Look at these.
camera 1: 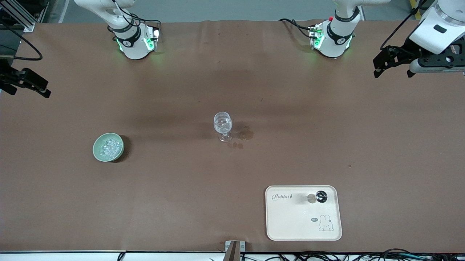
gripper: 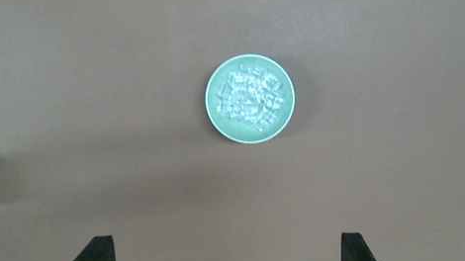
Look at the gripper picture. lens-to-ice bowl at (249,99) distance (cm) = 60.7
